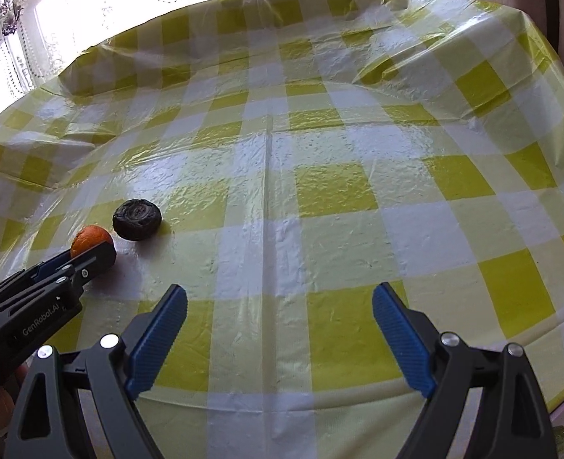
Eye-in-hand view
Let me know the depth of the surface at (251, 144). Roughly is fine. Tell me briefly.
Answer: 10 inches from the camera.
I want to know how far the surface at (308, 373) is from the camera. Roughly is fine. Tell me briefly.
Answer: Maybe 4 inches.
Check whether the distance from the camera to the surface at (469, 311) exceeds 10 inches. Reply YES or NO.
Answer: NO
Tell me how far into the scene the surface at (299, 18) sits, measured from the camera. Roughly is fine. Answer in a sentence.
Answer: It's 15 inches away.
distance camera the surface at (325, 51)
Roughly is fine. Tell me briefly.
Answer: About 14 inches.
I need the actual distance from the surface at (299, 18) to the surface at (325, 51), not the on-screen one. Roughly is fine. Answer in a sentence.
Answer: It's about 5 inches.
